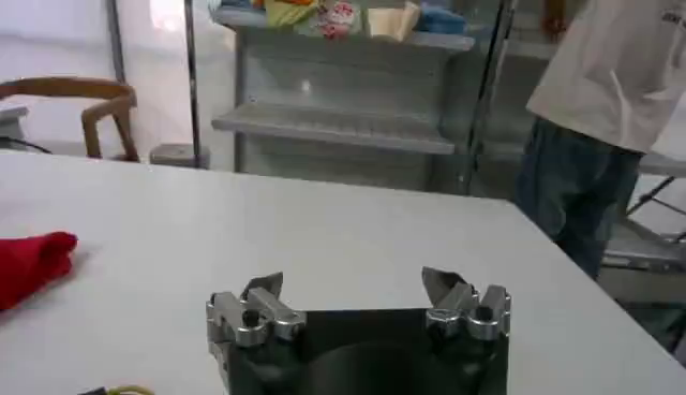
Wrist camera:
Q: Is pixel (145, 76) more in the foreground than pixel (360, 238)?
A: no
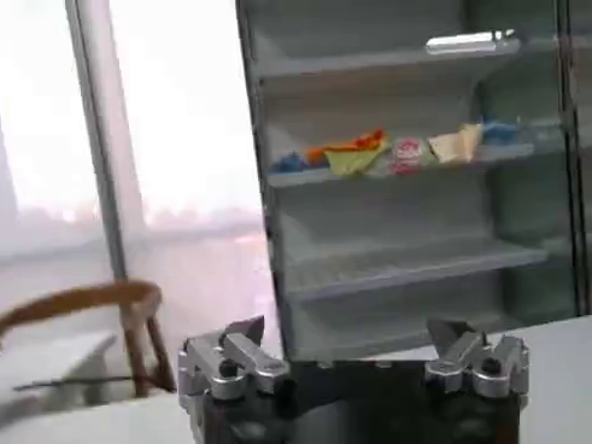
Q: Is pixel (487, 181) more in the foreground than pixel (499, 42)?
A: no
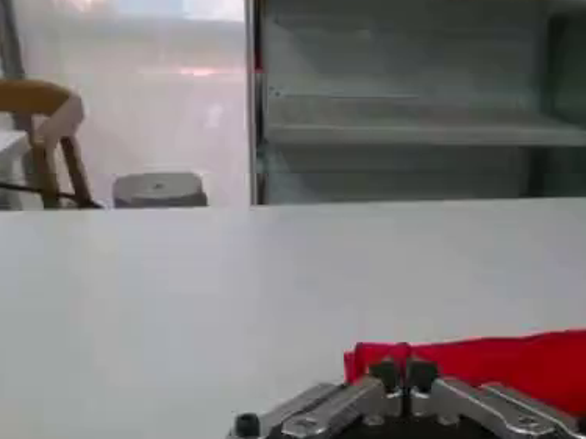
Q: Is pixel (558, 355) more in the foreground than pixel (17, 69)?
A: yes
